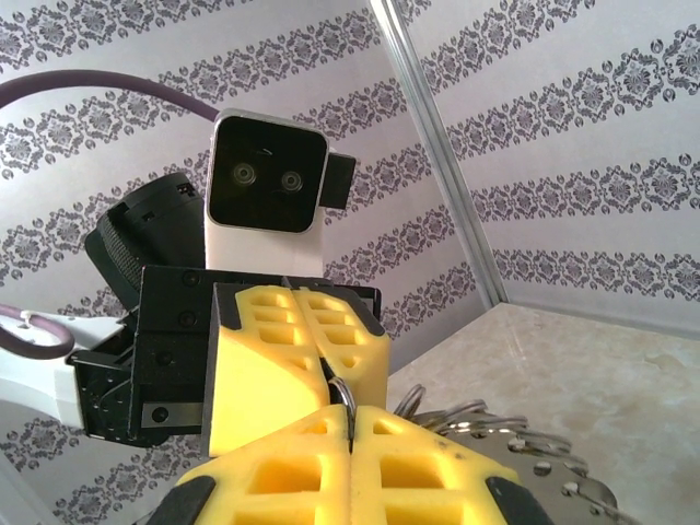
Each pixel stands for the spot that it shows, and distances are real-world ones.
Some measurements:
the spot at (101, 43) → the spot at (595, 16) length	0.694 m.
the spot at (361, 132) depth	0.820 m.
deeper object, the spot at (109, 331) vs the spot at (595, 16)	The spot at (595, 16).
